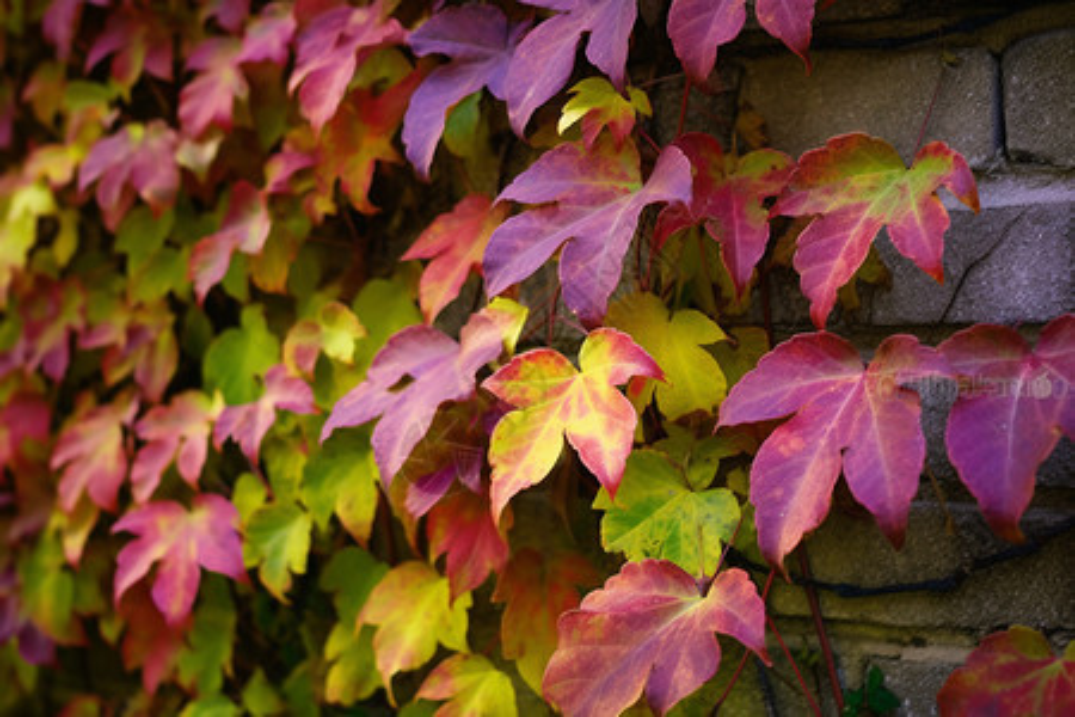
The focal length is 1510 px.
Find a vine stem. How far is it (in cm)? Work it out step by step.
Position in the image: (820, 624)
Edge pixels: (801, 543), (842, 711)
Size in pixels = sqrt((842 - 801)^2 + (711 - 543)^2) = 173 px
Real size ≈ 10.6 cm
Distance = focal length * real size / size in pixels = 1510 * 10.6 / 173 = 92.5 cm
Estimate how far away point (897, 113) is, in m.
0.906
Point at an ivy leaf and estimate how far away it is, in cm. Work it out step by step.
Position in the image: (832, 433)
Edge pixels: (763, 553), (894, 335)
Size in pixels = sqrt((894 - 763)^2 + (553 - 335)^2) = 254 px
Real size ≈ 13.3 cm
Distance = focal length * real size / size in pixels = 1510 * 13.3 / 254 = 79.1 cm
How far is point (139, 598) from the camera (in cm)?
119.7
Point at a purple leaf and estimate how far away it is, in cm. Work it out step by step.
Position in the image: (581, 218)
Edge pixels: (488, 292), (677, 149)
Size in pixels = sqrt((677 - 488)^2 + (292 - 149)^2) = 237 px
Real size ≈ 13.7 cm
Distance = focal length * real size / size in pixels = 1510 * 13.7 / 237 = 87.3 cm
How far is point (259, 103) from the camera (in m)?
1.151
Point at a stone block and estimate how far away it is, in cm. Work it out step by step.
Position in the image: (877, 99)
Edge pixels: (744, 92), (997, 106)
Size in pixels = sqrt((997 - 744)^2 + (106 - 92)^2) = 253 px
Real size ≈ 15.3 cm
Distance = focal length * real size / size in pixels = 1510 * 15.3 / 253 = 91.3 cm
